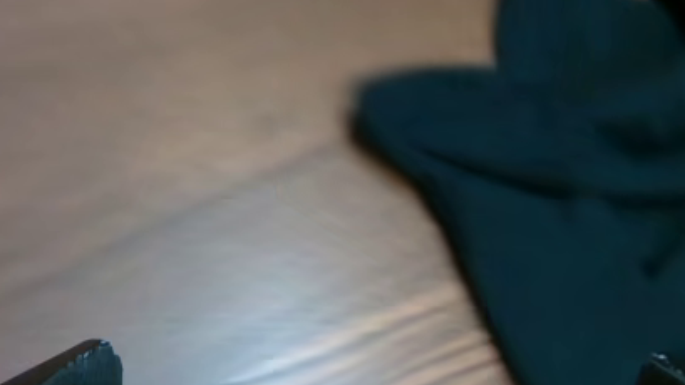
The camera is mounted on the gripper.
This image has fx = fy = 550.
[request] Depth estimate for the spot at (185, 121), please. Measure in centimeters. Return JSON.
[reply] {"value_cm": 29.1}
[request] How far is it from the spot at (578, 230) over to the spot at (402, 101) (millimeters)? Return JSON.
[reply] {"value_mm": 124}
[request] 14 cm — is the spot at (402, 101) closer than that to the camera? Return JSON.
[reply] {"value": false}
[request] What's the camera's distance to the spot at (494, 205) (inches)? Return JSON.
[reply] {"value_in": 11.5}
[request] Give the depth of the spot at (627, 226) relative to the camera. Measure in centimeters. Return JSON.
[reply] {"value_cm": 30.6}
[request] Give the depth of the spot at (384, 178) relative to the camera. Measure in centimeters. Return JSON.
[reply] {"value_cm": 29.8}
